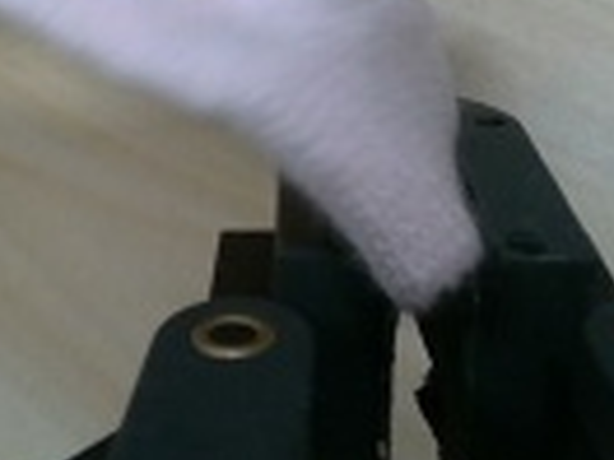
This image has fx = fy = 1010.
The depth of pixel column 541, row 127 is 14.7 cm.
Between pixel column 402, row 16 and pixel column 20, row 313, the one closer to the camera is pixel column 402, row 16.
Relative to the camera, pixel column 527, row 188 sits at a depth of 8.5 cm.
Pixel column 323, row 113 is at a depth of 8.3 cm.
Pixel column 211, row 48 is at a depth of 8.3 cm.
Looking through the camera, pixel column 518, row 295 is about 7.5 cm away.
